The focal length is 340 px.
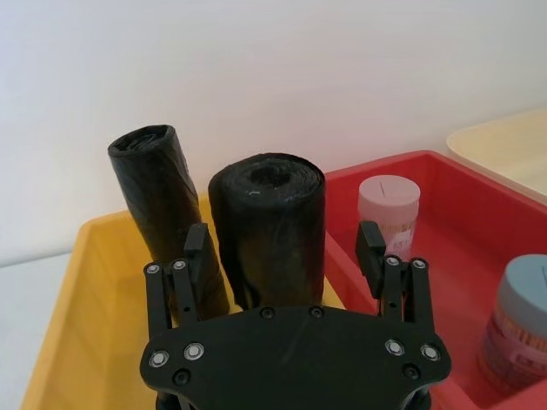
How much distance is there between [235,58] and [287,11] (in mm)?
68

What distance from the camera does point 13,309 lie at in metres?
0.336

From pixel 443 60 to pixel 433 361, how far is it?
42.9cm

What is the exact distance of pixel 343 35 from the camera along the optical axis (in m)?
0.364

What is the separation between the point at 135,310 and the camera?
316 millimetres

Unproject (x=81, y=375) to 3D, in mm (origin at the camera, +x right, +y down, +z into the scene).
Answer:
(-126, 112, 222)

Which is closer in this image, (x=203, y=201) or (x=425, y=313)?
(x=425, y=313)

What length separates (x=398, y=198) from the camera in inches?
11.41

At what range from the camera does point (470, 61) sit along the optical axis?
0.442 m

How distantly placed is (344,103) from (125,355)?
33.9 cm

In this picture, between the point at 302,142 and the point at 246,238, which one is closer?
the point at 246,238

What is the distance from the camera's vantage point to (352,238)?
0.386 meters

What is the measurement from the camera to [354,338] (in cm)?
10.7

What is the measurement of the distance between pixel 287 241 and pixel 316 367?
0.057m

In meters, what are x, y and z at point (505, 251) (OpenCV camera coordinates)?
(0.219, 0.043, 0.320)

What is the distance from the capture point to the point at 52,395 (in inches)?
7.35

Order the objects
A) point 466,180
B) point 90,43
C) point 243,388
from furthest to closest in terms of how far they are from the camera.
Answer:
point 466,180 > point 90,43 > point 243,388

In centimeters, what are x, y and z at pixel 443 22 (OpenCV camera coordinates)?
(20.1, -21.6, 40.1)

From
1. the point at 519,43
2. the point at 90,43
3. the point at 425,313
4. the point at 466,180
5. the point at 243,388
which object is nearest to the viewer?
the point at 243,388

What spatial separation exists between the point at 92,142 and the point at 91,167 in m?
0.029

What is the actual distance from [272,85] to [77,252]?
246mm

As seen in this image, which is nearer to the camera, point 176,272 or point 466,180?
point 176,272

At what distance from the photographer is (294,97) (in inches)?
14.75
